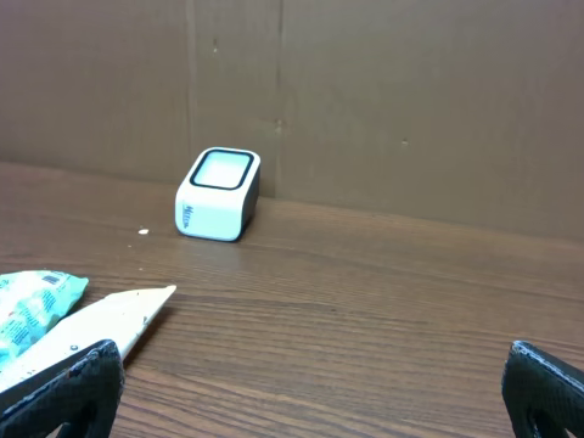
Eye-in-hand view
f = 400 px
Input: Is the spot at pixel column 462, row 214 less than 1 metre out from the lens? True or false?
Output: true
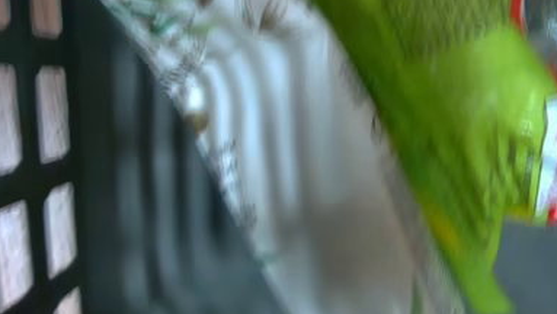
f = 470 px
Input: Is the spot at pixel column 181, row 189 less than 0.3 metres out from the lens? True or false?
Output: true
